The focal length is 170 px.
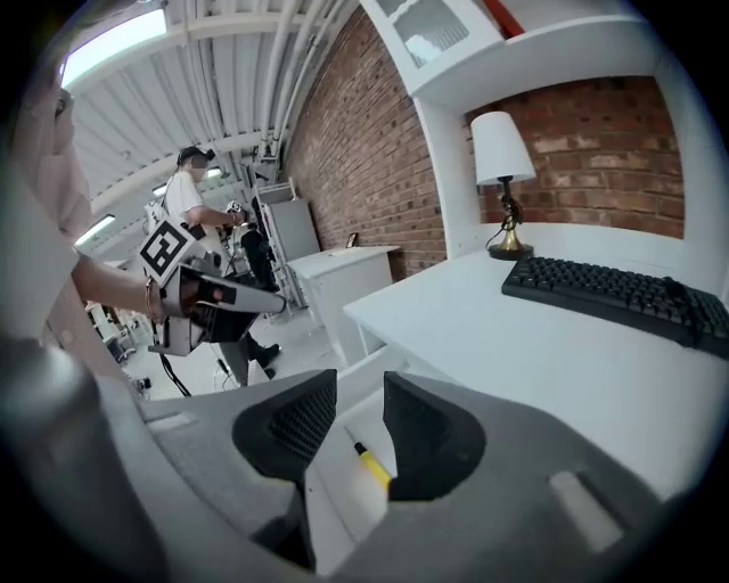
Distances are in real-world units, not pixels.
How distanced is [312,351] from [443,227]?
1391 millimetres

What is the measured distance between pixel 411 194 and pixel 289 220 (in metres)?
1.785

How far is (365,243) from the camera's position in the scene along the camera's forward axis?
144.4 cm

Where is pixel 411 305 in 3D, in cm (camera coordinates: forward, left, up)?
(28.3, -8.5, -2.7)

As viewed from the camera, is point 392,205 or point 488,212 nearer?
point 488,212

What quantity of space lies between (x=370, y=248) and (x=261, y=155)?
8.924 ft

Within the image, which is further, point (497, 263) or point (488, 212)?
point (488, 212)

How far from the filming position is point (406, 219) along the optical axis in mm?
960

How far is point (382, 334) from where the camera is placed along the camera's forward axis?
0.759 ft

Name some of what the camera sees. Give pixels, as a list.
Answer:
- screwdriver [373,462]

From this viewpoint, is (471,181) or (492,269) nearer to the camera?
(492,269)

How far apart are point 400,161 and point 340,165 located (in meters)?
0.719

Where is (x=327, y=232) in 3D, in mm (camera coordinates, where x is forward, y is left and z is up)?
(2088, 430, 720)

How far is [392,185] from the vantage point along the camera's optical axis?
934 mm

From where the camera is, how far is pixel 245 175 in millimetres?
2763

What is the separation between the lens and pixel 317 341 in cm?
160.3

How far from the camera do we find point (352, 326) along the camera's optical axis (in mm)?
1014

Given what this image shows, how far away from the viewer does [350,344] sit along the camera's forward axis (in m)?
1.030
